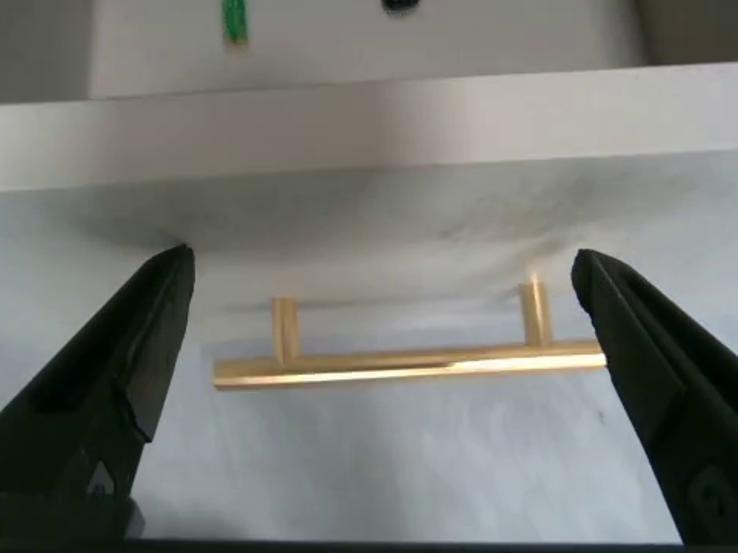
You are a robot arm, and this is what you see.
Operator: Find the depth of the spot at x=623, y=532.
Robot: Depth: 57.0 cm.
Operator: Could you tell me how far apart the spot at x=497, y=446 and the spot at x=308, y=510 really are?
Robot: I'd say 23.3 cm.
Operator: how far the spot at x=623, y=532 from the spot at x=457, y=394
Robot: About 23.5 cm.
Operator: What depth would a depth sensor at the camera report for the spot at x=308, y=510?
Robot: Roughly 56.7 cm from the viewpoint.
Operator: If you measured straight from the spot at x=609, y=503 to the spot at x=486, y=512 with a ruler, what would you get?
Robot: About 14.4 cm, straight-line.
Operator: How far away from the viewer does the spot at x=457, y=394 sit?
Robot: Approximately 60.3 cm.
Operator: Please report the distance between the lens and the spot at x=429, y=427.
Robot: 59.4 cm, roughly.
